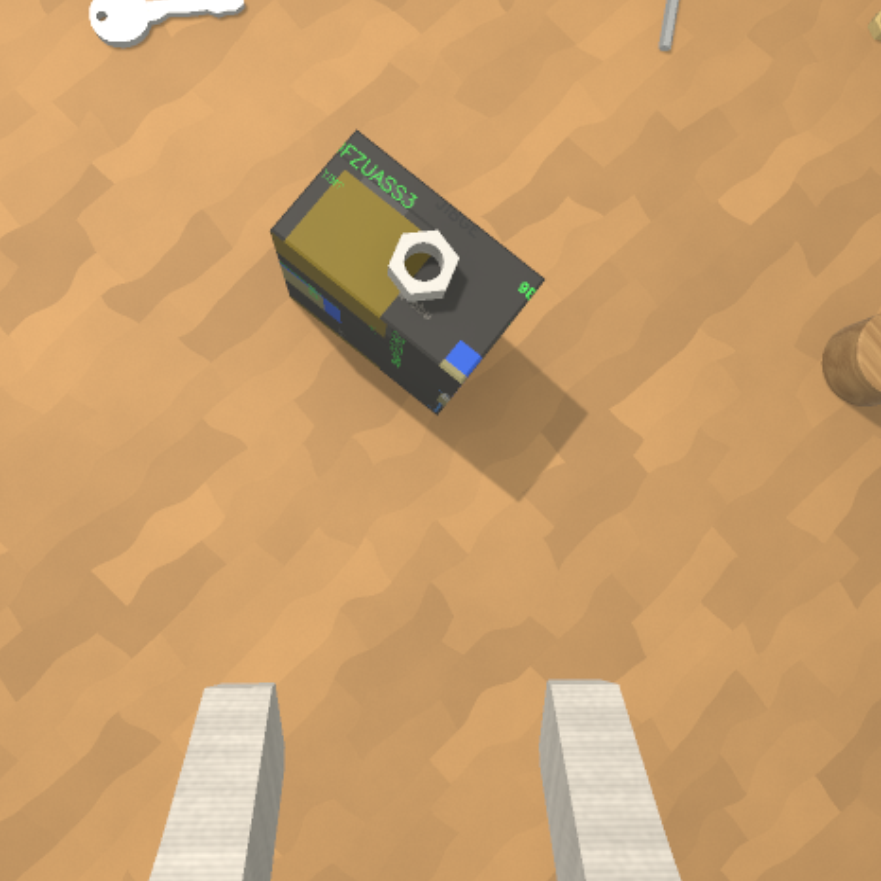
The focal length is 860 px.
- How far ahead along the tool axis is the box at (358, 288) from the TCP? I need it in centimeters. Answer in a sentence.
- Moving straight along its axis, the tool tip reaches the level of the box after 15.0 centimetres.
- Of the key and the nut at (430, 246), which do my fingertips lie closer to? Answer in a sentence.
- For the key versus the nut at (430, 246), the item nearer the tool tip is the nut.
- I want to know the distance between the gripper fingertips and the spot at pixel (515, 144). I need it in centimeters. Answer in a sentence.
- The gap from the gripper tips to the spot at pixel (515, 144) is around 25.8 centimetres.
- Check whether the end effector's approach axis comes within 5 centimetres of the box. (Y/N)
- Y
- How far the fingers are from the spot at pixel (743, 441)? I need it in centimeters. Answer in a sentence.
- The Euclidean distance from the gripper fingertips to the spot at pixel (743, 441) is 24.3 centimetres.
